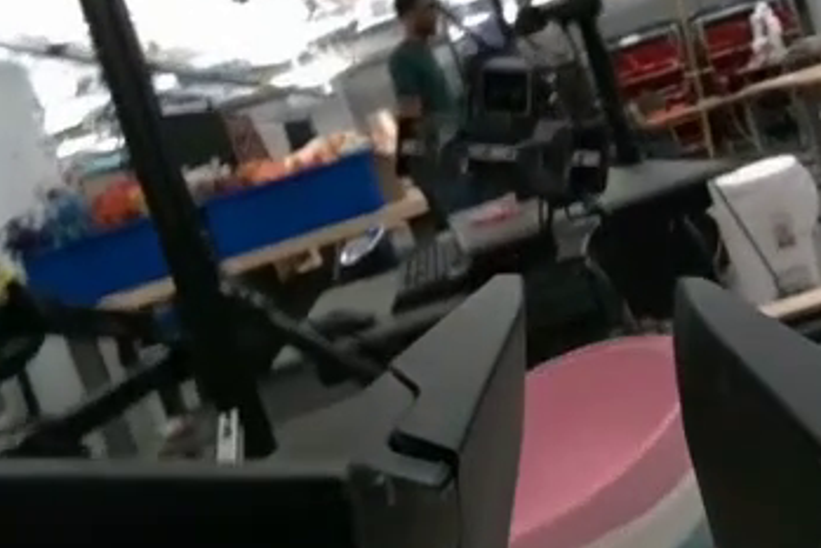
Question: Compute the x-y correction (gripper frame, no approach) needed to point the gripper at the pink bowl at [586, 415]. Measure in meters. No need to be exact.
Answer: It's 0.02 meters to the right and 0.21 meters down.

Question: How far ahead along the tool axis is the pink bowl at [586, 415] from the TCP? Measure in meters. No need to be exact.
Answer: 0.24 meters more.

